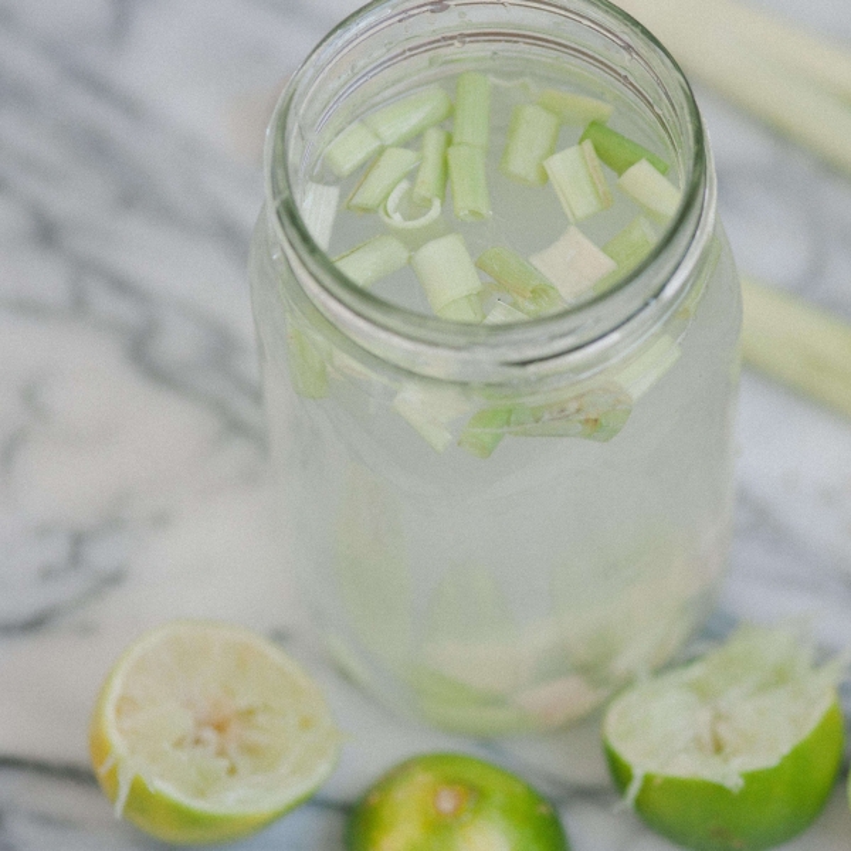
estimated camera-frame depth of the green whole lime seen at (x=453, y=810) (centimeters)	41.2
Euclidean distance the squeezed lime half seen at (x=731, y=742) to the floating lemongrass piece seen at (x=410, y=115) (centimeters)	15.0
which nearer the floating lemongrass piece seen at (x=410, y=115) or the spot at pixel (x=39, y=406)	floating lemongrass piece seen at (x=410, y=115)
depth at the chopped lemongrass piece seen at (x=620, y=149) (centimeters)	37.4
